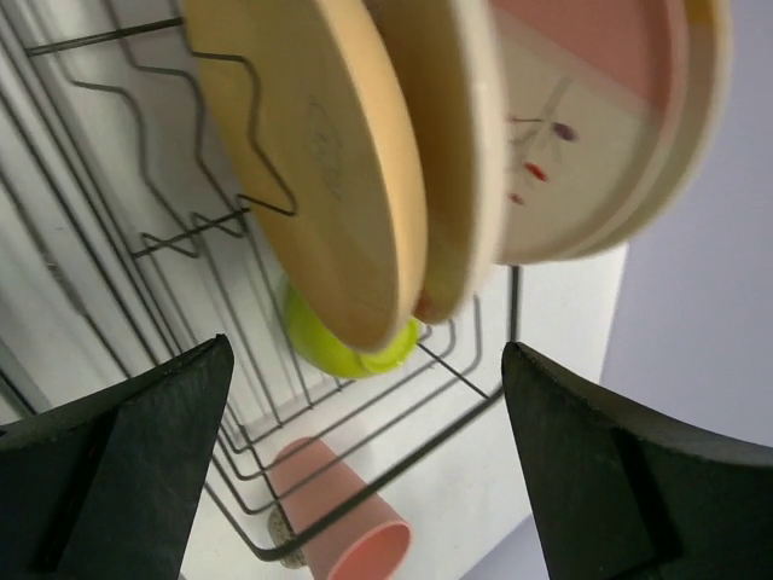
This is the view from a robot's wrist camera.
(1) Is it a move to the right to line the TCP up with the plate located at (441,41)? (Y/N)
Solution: Y
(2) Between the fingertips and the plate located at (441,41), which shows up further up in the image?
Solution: the plate located at (441,41)
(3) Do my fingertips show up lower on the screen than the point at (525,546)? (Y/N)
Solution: N
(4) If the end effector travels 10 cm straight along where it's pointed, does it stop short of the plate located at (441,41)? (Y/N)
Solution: N
